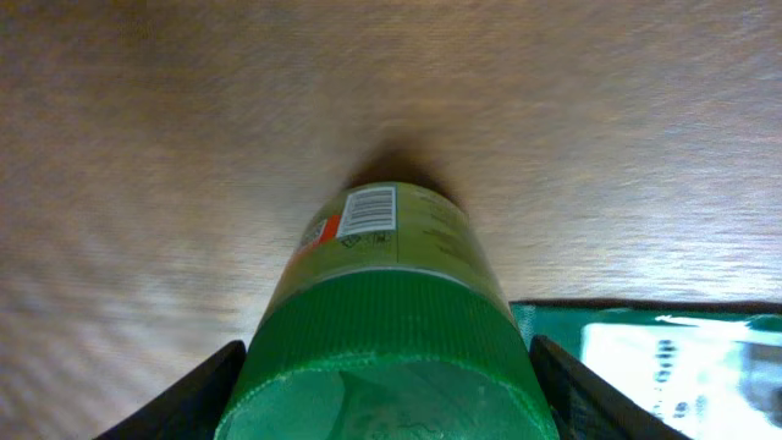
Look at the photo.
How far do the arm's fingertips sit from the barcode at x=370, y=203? Distance is 1.7 inches.
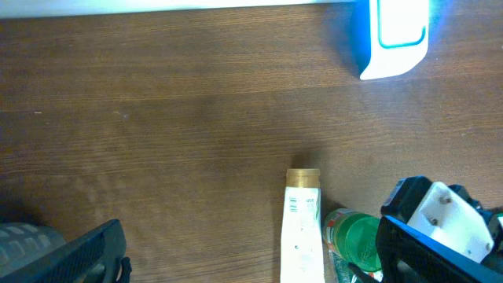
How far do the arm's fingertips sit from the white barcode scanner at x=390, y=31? Distance is 15.0 inches.
